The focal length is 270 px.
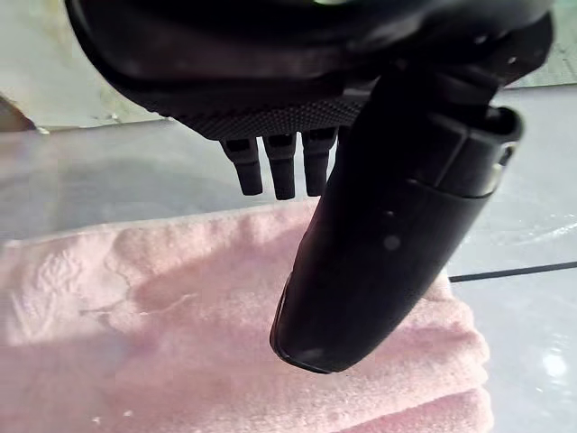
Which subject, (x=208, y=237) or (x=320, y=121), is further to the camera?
(x=208, y=237)

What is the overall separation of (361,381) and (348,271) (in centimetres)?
12.8

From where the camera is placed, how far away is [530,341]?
0.244m

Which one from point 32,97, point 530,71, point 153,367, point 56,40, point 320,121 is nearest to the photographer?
point 530,71

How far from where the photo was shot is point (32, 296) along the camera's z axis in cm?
19.0

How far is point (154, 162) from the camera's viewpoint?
29.4 centimetres

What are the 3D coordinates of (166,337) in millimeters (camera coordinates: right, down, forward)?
(-90, 76, 186)

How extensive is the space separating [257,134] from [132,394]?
181mm

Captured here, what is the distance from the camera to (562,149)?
321 mm

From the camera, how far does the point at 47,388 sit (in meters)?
0.173

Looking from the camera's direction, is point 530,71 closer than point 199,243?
Yes

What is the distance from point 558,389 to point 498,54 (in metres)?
0.317

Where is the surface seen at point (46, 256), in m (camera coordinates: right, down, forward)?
(-0.181, 0.022, 0.196)

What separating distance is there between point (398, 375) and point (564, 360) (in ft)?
0.659

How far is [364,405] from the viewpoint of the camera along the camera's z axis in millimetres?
154

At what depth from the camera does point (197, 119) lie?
0.221 feet

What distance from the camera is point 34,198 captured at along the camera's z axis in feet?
0.902

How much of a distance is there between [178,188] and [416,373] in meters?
0.261

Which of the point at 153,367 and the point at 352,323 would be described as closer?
the point at 352,323

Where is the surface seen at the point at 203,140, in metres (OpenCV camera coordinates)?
(-0.107, -0.095, 0.307)

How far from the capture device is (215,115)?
0.067 m

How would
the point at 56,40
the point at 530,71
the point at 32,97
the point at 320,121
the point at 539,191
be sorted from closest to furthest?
the point at 530,71 < the point at 320,121 < the point at 56,40 < the point at 32,97 < the point at 539,191

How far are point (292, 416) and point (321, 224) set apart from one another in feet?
0.450
